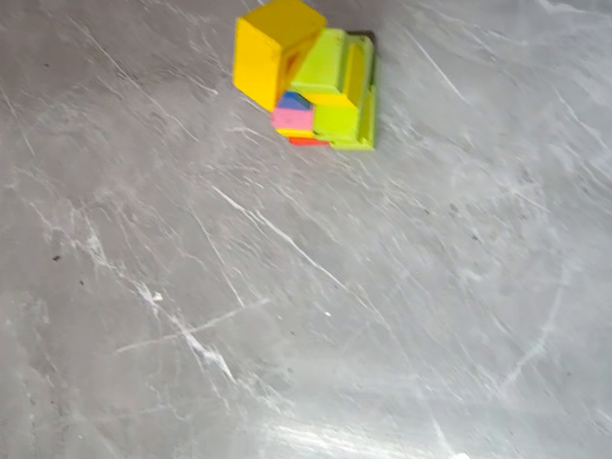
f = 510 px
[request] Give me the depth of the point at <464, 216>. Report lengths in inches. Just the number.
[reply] 13
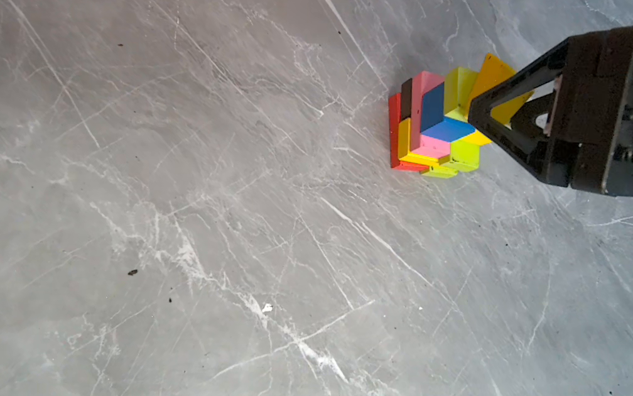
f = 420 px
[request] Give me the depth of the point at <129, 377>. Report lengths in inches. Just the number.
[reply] 11
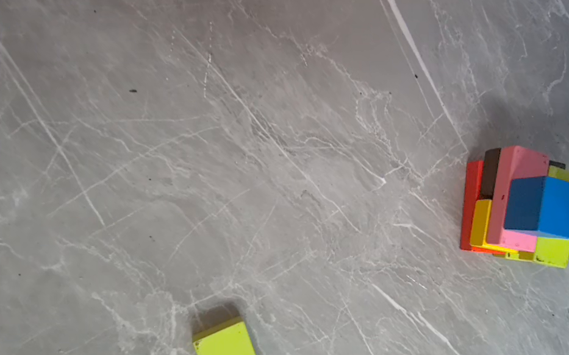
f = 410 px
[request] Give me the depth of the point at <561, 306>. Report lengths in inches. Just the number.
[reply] 12
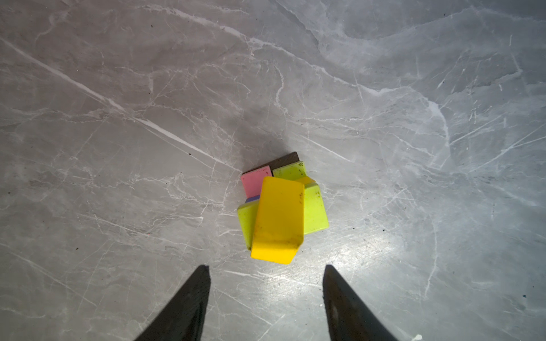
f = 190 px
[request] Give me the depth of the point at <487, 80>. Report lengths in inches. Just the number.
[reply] 8
